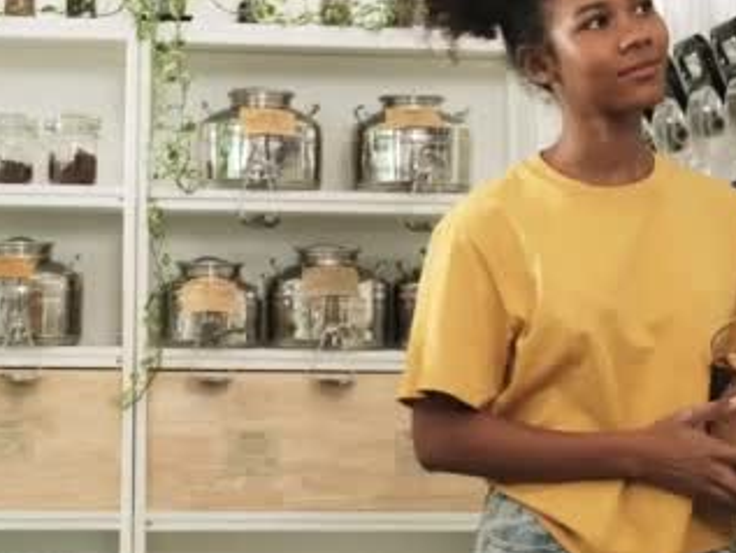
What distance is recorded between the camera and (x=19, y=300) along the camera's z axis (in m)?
3.38

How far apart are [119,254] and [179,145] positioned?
16.3 inches

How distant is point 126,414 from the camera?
11.1ft

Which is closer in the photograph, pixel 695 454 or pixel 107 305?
pixel 695 454

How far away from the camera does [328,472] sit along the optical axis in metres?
3.43

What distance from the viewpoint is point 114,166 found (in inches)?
150

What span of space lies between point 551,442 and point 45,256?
207 centimetres

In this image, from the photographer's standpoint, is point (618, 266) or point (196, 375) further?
point (196, 375)

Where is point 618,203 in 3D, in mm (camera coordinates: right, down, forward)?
(254, -75, 1696)

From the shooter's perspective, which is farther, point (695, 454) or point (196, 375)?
point (196, 375)

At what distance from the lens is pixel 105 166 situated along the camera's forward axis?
3.80 meters

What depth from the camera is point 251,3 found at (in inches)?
139

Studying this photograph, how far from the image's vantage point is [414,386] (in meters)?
1.70

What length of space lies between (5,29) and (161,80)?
0.34 m

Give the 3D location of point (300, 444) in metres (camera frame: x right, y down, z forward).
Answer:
(-0.14, 0.35, 3.43)

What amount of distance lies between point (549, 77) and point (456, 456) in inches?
17.4

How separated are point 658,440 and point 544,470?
0.12 m

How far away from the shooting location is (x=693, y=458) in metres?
1.58

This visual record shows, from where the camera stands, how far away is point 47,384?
3.38 metres

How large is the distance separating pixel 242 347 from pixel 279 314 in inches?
4.4

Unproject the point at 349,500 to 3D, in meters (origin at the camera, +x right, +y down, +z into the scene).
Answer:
(-0.04, 0.47, 3.44)
